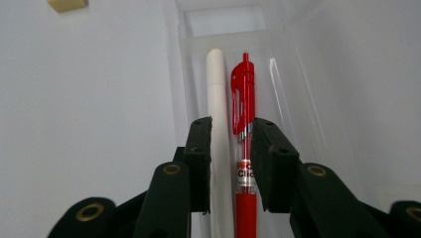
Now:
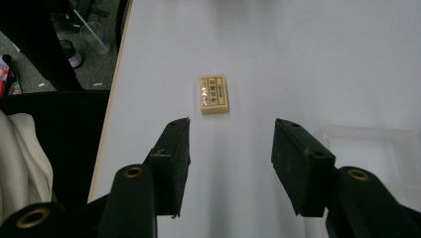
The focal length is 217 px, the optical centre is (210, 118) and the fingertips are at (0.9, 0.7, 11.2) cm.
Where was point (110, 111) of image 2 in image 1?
out of view
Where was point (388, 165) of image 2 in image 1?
[256, 26]
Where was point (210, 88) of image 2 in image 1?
out of view
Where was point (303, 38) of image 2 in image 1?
out of view
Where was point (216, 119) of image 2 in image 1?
[75, 15]
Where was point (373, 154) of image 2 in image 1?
[241, 19]
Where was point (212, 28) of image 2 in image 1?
out of view
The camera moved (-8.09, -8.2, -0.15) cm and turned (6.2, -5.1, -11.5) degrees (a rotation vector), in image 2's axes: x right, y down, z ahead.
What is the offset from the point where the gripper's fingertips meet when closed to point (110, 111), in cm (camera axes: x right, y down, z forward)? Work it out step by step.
Match in image 1: out of view, so can't triangulate
Depth by eye ≈ 19.2 cm
Right of the camera = (x - centre x) · depth / focal length = (110 - 210) · 19.2 / 217 = -8.8 cm
Down from the camera = (y - centre y) · depth / focal length = (111 - 118) · 19.2 / 217 = -0.6 cm
Offset = (right, down, depth) - fingertips = (-8.8, -0.6, 19.2) - (0.9, 0.7, 11.2) = (-9.7, -1.3, 8.0) cm
Between the fingers? no
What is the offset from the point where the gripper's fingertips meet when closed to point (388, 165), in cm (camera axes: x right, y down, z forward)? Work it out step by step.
Match in image 1: (256, 26)
Lens distortion: small
Corrected for the turn = (256, 26) rotated by (-6.2, 5.1, 11.5) degrees = (290, 63)
Parallax in y = 63 - 165 = -102 px
Pixels from centre = 63 - 118 = -55 px
Depth = (focal length · move down - pixels from centre · move ahead) / parallax = (217 · (-8.2) - (-55) · (-0.15)) / (-102) = (-1779.4 - 8.25) / (-102) = -1787.65 / (-102) = 17.5 cm
Right of the camera ≈ 14.6 cm
Down from the camera ≈ 3.8 cm
Offset = (right, down, depth) - fingertips = (14.6, 3.8, 17.5) - (0.9, 0.7, 11.2) = (13.7, 3.1, 6.3) cm
Between the fingers? no
